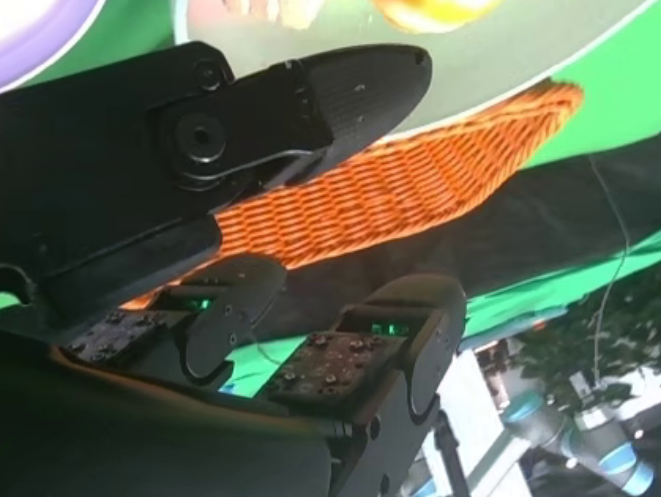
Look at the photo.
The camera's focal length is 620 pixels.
In terms of distance to the camera, between point (x=625, y=90) and point (x=611, y=425) the larger belongs to point (x=611, y=425).
In terms of distance to the camera, between point (x=421, y=494) and point (x=614, y=459) the larger belongs to point (x=421, y=494).
In terms of distance to the camera, between point (x=597, y=488) and point (x=568, y=261) the larger belongs to point (x=597, y=488).
The distance from the camera to point (x=322, y=264) is 0.963 meters.
The actual distance between point (x=614, y=459) and point (x=597, y=488) is close to 4.086 meters.
